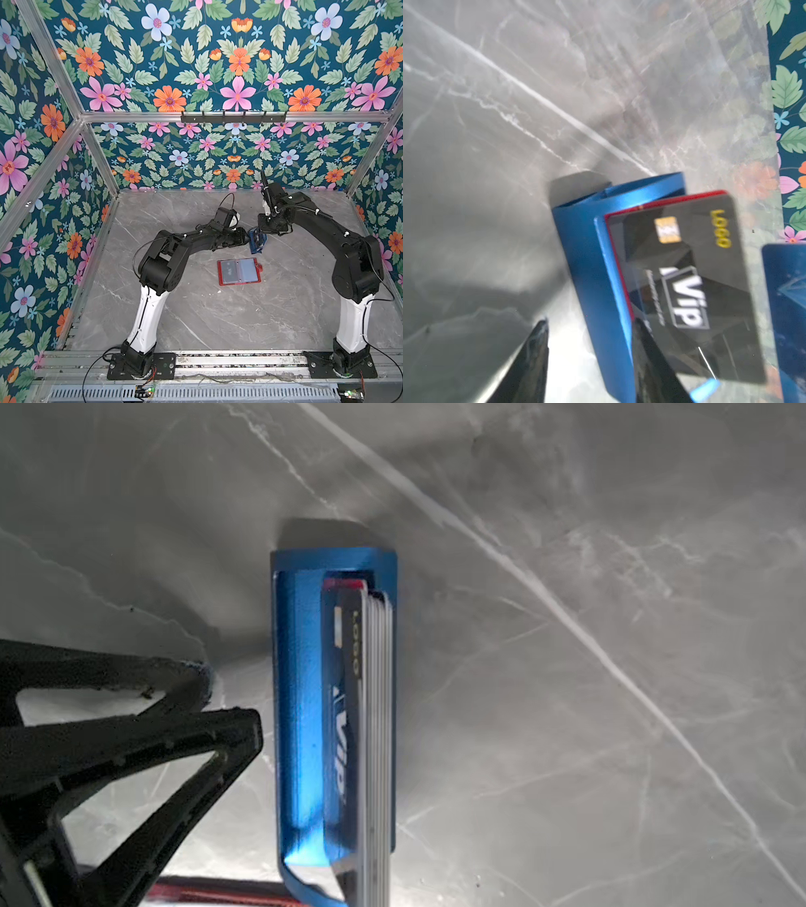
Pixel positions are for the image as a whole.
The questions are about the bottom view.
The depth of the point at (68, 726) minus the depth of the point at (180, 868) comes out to -8.2 cm.
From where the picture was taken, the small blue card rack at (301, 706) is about 18.9 cm away.
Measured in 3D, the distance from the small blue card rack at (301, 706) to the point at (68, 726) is 7.6 cm.
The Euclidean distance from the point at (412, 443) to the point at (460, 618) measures 5.9 cm.
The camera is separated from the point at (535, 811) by 20.7 cm.
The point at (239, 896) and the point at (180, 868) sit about 2.7 cm from each other.
